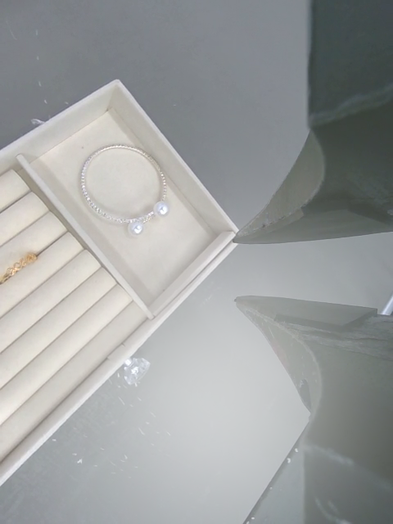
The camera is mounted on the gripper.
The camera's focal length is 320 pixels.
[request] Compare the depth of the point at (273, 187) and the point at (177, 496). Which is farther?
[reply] The point at (273, 187)
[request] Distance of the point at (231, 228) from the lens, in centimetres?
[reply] 22.4cm
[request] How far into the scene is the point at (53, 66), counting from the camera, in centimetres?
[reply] 21.4cm
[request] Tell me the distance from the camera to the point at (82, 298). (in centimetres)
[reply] 19.6cm
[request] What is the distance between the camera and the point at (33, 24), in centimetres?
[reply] 21.0cm
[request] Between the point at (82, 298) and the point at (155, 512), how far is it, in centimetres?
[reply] 15.9cm
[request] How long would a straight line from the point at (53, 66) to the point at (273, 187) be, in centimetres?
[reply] 18.7cm
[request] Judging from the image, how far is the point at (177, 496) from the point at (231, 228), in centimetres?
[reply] 19.4cm
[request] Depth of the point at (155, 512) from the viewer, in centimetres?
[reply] 21.9cm
